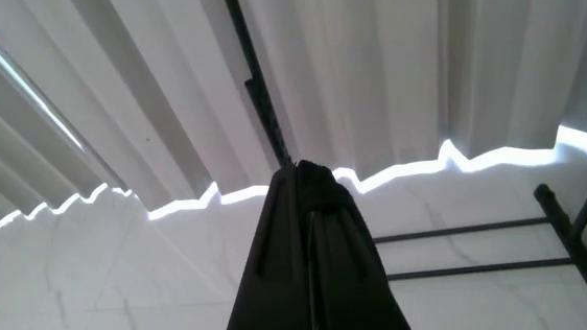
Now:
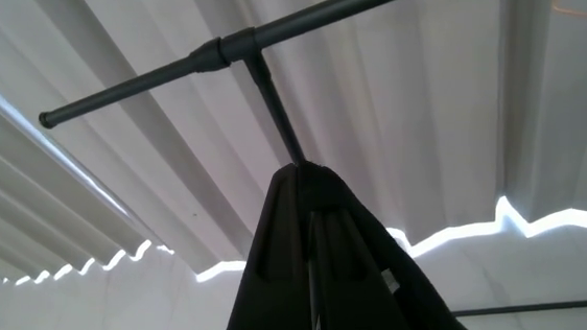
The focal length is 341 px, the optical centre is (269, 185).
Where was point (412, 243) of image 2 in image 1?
[360, 179]
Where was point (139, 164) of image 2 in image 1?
[91, 76]
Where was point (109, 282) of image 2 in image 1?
[57, 226]
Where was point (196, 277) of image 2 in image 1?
[149, 215]
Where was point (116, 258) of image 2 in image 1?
[69, 201]
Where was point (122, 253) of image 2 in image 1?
[76, 196]
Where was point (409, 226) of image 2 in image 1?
[359, 163]
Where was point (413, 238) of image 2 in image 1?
[361, 175]
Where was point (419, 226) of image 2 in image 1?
[368, 163]
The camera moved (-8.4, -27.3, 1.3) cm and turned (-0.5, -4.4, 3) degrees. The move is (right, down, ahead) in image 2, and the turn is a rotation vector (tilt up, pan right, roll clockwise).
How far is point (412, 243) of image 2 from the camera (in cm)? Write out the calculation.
Match in image 1: (360, 179)
Lens distortion: small
Corrected for the turn = (360, 179) rotated by (0.5, 4.4, -3) degrees = (388, 170)
Shift in y = 170 - 243 = -73 px
Pixels from centre = 170 - 185 = -15 px
Depth = (focal length * move down - pixels from centre * move ahead) / shift = (341 * (-27.3) - (-15) * 1.3) / (-73) = (-9309.3 - (-19.5)) / (-73) = -9289.8 / (-73) = 127.3 cm
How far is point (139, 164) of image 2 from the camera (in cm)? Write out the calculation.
Match in image 1: (91, 76)
Lens distortion: small
Corrected for the turn = (91, 76) rotated by (0.5, 4.4, -3) degrees = (117, 85)
Shift in y = 85 - 164 = -79 px
Pixels from centre = 85 - 185 = -100 px
Depth = (focal length * move down - pixels from centre * move ahead) / shift = (341 * (-27.3) - (-100) * 1.3) / (-79) = (-9309.3 - (-130)) / (-79) = -9179.3 / (-79) = 116.2 cm
